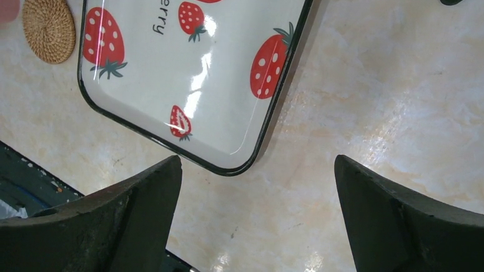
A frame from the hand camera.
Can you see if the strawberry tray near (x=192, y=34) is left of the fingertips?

Yes

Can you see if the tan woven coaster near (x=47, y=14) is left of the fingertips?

Yes

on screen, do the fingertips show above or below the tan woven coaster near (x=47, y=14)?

Below

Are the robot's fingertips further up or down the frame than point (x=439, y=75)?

Down

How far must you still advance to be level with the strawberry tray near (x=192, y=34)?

7 inches

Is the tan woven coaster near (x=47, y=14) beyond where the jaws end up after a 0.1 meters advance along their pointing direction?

Yes

